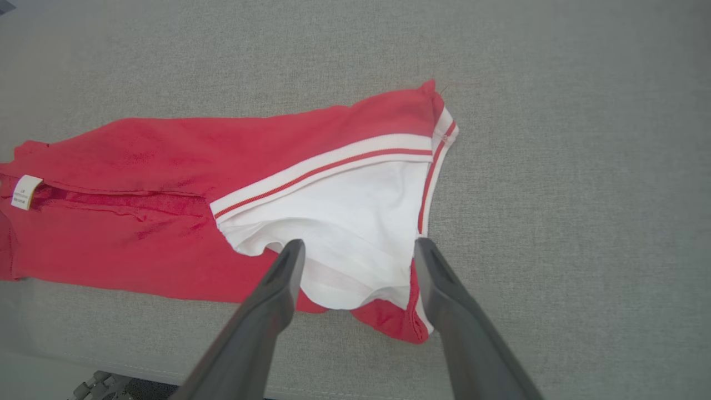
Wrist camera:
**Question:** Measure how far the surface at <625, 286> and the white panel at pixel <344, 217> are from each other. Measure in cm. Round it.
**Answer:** 19

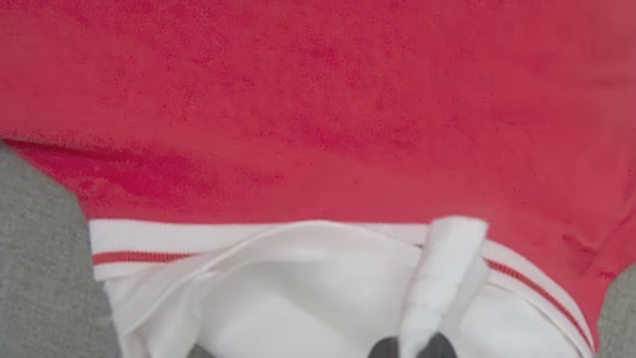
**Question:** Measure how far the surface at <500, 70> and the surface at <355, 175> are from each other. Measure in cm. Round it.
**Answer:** 6

